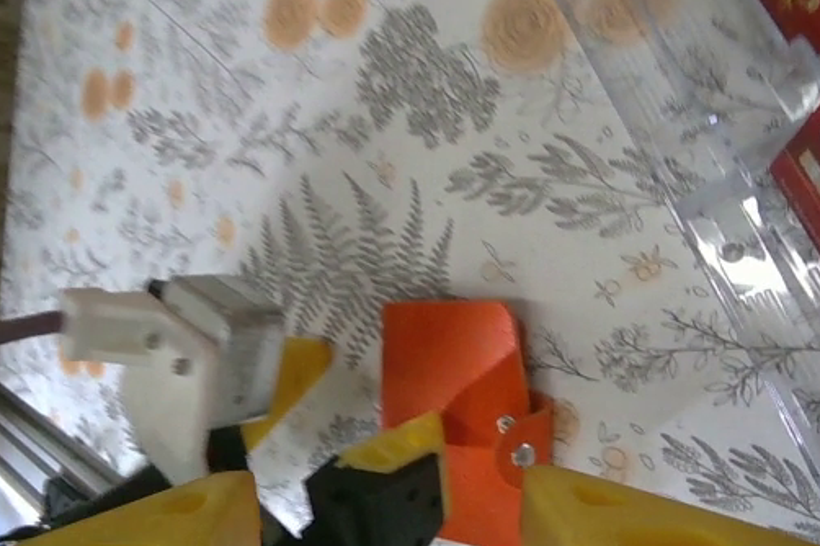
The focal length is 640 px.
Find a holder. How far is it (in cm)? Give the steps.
Position in the image: (451, 404)
Edge pixels: (467, 301), (467, 543)
Apparent size = 543 - 301 = 242 px
Real size ≈ 10.1 cm
Distance from the camera = focal length · real size / apparent size = 640 · 10.1 / 242 = 26.7 cm
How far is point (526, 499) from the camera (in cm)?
8.8
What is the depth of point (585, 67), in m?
0.247
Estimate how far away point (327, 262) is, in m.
0.333
